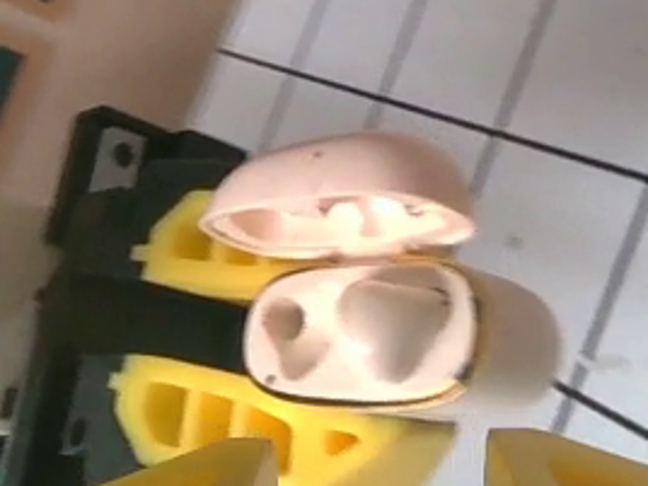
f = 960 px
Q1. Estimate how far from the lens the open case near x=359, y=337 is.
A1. roughly 0.142 meters

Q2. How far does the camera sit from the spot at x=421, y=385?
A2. roughly 0.140 meters

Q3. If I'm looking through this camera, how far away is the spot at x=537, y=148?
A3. roughly 0.472 meters

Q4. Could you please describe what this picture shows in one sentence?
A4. A small, pale case with its lid open is next to a black and yellow gripper, above a white surface with dark lines, with yellow gripper tips at the bottom edge.

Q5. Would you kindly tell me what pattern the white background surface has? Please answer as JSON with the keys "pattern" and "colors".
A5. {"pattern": "crossing straight lines", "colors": ["black", "grey"]}

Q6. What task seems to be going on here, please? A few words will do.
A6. Holding or handling a small open case

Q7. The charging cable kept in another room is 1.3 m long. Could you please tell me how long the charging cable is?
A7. 1.3 m

